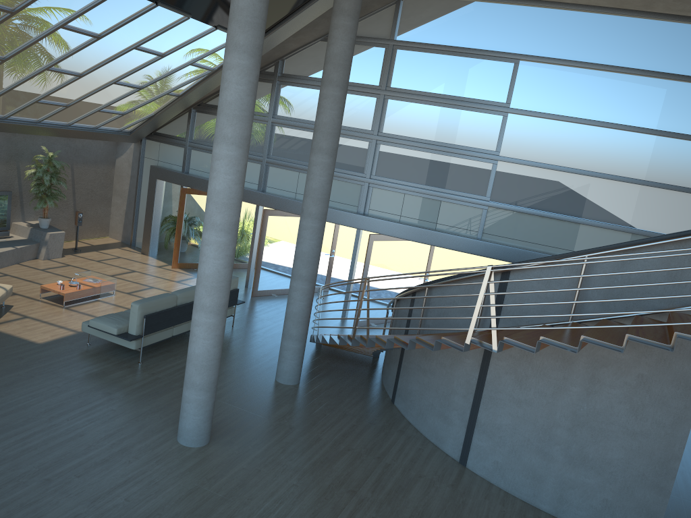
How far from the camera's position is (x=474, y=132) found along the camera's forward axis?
11.5 metres

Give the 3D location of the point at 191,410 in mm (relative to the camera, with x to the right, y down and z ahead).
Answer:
(-1751, 1721, 6797)

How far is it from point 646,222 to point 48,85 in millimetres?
11091

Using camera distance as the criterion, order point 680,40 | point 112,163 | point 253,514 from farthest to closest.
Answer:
point 112,163 → point 680,40 → point 253,514

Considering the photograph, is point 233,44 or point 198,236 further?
point 198,236

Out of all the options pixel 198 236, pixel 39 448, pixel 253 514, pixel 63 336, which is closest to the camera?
pixel 253 514

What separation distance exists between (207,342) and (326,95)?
148 inches

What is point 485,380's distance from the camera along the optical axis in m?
7.25

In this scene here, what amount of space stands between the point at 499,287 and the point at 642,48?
6.27 metres

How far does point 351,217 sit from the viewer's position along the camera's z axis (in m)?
12.3

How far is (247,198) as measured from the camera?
1336cm

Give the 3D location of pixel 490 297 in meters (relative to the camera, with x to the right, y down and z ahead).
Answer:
(1.39, 0.36, 5.73)

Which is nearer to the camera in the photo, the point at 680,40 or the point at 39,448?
the point at 39,448

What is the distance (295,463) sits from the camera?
6925 millimetres

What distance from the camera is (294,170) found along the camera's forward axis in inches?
514

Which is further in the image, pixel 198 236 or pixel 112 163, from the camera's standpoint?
pixel 112 163

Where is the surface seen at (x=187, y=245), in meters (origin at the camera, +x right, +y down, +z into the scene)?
(-3.83, -0.34, 14.54)

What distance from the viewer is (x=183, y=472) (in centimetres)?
638

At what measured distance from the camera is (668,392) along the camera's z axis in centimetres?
607

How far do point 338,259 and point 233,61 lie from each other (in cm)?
1304

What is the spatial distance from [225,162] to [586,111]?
24.4 ft

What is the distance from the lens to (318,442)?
24.5ft

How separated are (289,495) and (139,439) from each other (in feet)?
6.26
